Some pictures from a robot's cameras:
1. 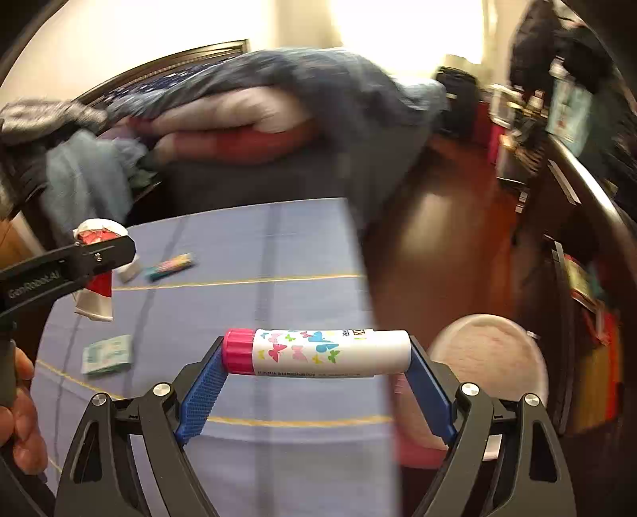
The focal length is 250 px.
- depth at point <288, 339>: 10.1 cm.
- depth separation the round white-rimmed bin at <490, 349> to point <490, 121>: 117.6 cm.
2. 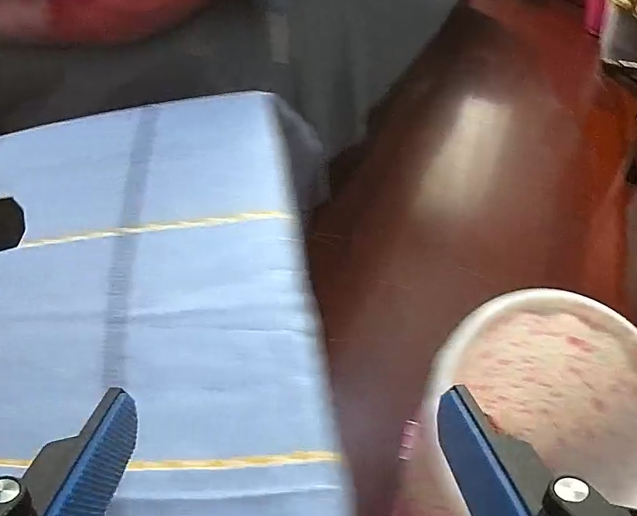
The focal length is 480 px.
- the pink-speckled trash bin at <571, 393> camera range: 42.1 cm.
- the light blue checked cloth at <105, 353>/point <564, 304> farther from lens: Point <564, 304>.
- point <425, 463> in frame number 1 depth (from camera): 38.1 cm.
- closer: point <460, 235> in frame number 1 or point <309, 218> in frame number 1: Point <309, 218> in frame number 1.
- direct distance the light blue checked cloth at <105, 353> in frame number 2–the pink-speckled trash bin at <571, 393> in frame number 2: 42.6 cm.
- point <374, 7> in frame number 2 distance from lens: 78.5 cm.
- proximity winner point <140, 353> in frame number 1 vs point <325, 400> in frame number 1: Point <325, 400> in frame number 1.
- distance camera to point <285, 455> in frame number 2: 20.7 cm.
